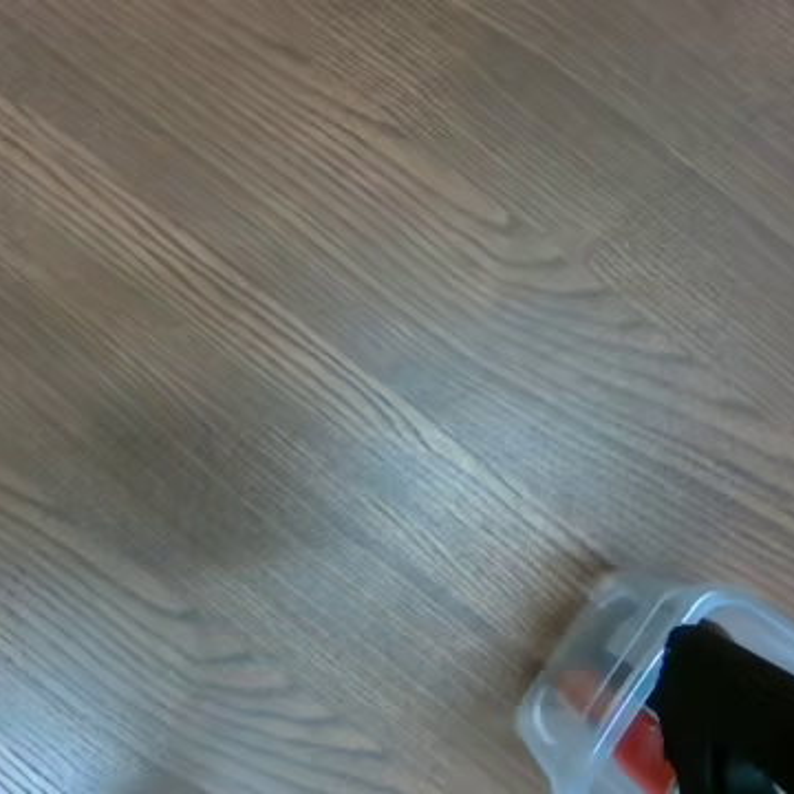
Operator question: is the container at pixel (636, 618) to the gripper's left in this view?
no
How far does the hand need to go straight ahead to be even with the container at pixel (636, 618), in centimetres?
24.0 centimetres
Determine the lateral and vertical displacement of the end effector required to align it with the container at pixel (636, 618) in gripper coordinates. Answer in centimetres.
18.3 centimetres to the right, then 21.9 centimetres down
